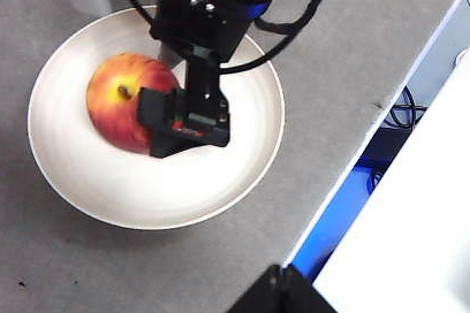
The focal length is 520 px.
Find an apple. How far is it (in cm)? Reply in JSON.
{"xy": [118, 100], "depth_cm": 37.9}
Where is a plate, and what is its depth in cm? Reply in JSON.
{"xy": [101, 192], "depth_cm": 40.5}
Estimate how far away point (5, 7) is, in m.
0.471
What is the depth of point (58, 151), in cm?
40.9
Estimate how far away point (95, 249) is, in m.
0.399
